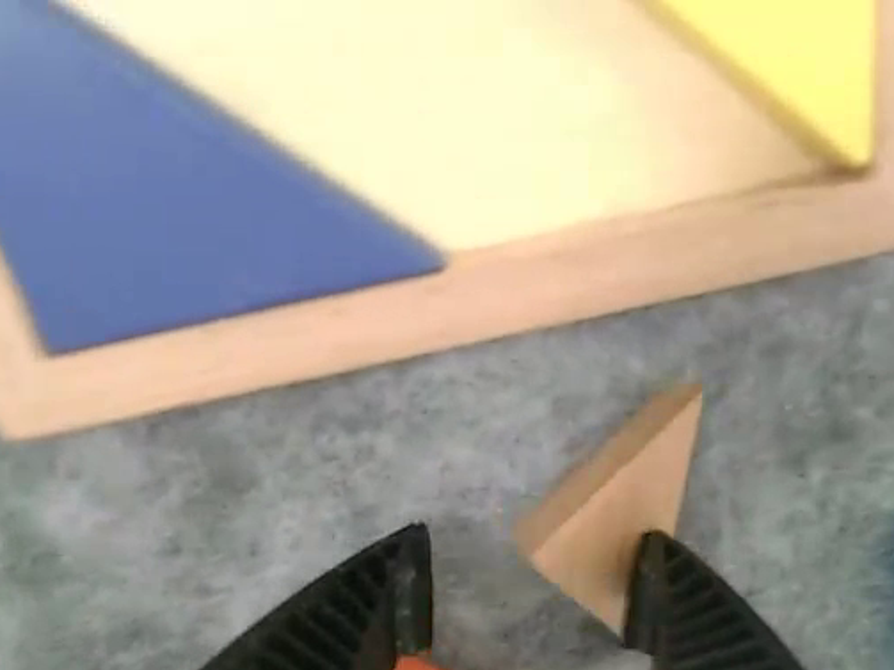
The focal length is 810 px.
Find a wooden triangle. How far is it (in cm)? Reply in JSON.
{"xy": [617, 507], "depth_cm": 11.9}
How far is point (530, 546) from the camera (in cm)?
12.1
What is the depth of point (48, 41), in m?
0.086
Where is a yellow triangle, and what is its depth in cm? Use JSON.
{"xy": [777, 54], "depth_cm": 9.3}
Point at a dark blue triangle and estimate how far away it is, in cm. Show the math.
Position in the image: (139, 178)
Edges: (40, 337), (198, 96)
Size in pixels = sqrt((198 - 40)**2 + (337 - 96)**2) = 288 px
True size ~ 3.4 cm
Depth = focal length * true size / size in pixels = 810 * 3.4 / 288 = 9.6 cm
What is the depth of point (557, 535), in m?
0.118
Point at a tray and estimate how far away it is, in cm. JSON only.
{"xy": [441, 311], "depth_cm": 10.4}
